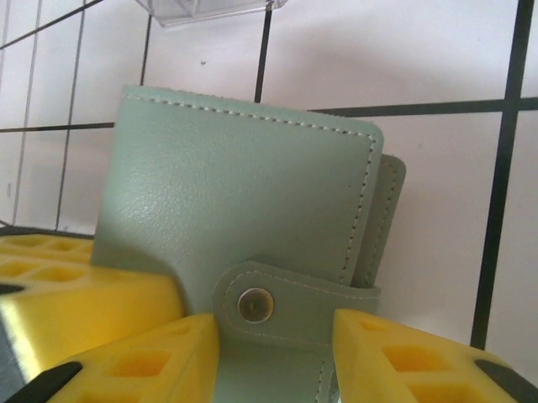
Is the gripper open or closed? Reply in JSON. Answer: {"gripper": "open"}
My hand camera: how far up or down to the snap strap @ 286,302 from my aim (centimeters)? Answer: up 1.1cm
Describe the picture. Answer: A pale green wallet-like item with a snap closure lies on a white surface with dark grid lines, with yellow gripper fingers in front of it.
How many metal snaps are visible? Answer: There is one metal snap visible.
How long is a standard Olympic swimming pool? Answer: 50 metres
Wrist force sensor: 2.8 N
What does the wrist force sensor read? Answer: 2.8 N
